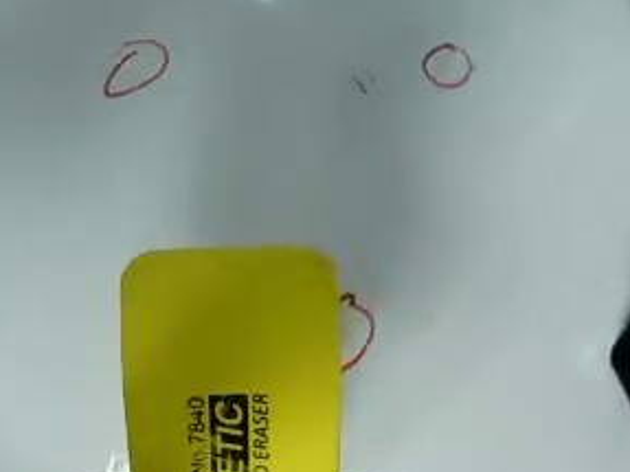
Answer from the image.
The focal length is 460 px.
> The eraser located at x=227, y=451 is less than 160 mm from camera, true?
yep
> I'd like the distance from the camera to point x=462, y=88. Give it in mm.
227 mm
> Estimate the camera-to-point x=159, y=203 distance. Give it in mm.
193 mm
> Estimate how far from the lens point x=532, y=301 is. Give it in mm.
215 mm
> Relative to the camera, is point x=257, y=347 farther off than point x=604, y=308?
nope
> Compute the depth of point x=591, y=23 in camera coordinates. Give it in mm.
257 mm
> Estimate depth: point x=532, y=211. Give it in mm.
223 mm
